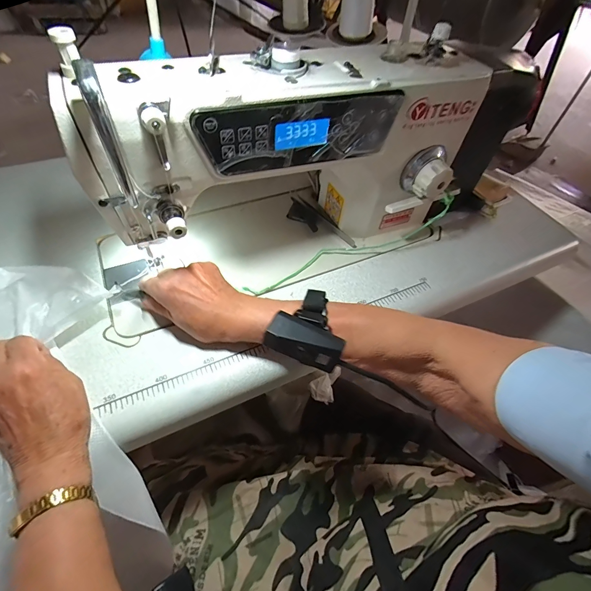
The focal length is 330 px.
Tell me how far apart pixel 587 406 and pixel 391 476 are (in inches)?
11.06

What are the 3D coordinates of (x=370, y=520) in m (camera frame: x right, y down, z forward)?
(0.083, 0.247, 0.358)

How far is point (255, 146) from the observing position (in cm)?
30.0

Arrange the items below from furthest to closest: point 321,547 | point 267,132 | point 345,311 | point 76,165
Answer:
point 321,547, point 345,311, point 267,132, point 76,165

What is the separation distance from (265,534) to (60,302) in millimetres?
371

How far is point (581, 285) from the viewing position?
64.8cm

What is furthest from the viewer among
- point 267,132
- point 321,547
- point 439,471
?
point 439,471

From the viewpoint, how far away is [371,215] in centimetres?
44.7

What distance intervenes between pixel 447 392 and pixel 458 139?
30.1 centimetres

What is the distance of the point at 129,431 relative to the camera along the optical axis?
1.023 ft

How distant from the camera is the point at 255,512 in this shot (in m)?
0.438

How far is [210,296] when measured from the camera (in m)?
0.346

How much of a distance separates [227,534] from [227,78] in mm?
512

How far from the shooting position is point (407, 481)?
0.398 m

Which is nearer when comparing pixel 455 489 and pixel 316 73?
pixel 316 73

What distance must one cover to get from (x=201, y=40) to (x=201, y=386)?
1906 millimetres

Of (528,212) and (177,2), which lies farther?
(177,2)

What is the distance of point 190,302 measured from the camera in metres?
0.337

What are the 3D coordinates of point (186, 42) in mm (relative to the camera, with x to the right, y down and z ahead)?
(-552, -1275, 1645)

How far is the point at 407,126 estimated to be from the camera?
0.353m

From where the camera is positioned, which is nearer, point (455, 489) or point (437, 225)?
point (455, 489)

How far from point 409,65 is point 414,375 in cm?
31.4

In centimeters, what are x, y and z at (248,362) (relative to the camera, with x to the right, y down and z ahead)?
(-5.2, 7.3, 35.7)
